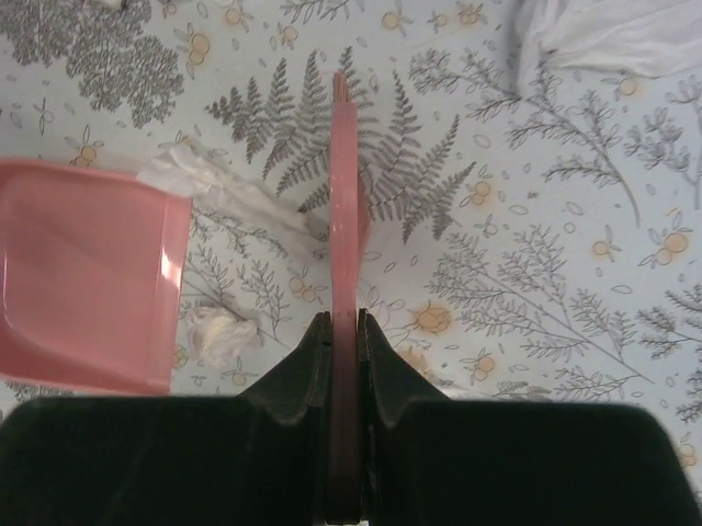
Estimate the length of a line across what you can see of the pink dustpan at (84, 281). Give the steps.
True size: about 14.6 cm
Endpoints: (72, 388), (97, 170)
Size in the image = sqrt((97 - 72)^2 + (388 - 170)^2) = 219 px
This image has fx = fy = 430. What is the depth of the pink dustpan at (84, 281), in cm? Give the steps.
Depth = focal length * true size / size in the image = 430 * 14.6 / 219 = 28.7 cm
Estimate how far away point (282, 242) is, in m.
0.264
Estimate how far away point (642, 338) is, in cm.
26.1
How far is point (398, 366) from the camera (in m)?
0.095
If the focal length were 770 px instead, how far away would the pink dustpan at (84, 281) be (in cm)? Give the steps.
Depth = focal length * true size / size in the image = 770 * 14.6 / 219 = 51.3 cm
